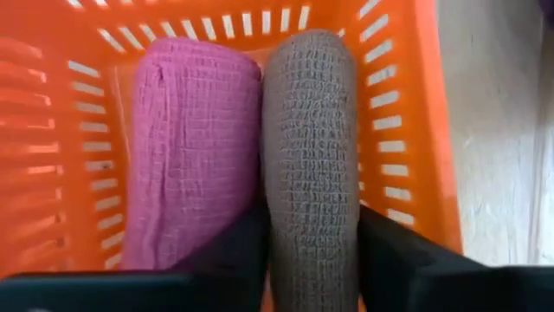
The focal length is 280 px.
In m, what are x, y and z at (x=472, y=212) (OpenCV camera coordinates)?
(0.090, 0.025, 0.130)

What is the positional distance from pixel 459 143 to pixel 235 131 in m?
0.104

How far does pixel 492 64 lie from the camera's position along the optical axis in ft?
0.416

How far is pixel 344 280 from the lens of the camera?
7.8 centimetres

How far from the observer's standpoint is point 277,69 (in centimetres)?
8.7

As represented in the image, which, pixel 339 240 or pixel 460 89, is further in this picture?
pixel 460 89

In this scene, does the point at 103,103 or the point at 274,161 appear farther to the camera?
the point at 103,103

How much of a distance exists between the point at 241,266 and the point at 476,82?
0.132m

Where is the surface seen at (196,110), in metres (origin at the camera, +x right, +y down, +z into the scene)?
(-0.025, -0.015, 0.085)

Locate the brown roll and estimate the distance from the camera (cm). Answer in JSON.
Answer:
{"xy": [309, 138], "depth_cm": 8.0}

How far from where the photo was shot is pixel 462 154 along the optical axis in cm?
12.8

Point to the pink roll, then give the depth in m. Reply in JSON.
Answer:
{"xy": [191, 148], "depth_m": 0.085}

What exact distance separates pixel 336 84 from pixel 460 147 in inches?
3.25

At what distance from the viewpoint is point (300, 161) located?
0.080 metres

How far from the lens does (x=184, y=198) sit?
84 millimetres

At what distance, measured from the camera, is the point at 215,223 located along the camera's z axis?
0.087 metres

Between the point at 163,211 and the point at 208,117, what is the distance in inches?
1.23

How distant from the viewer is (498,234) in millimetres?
130

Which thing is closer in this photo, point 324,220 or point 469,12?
point 324,220
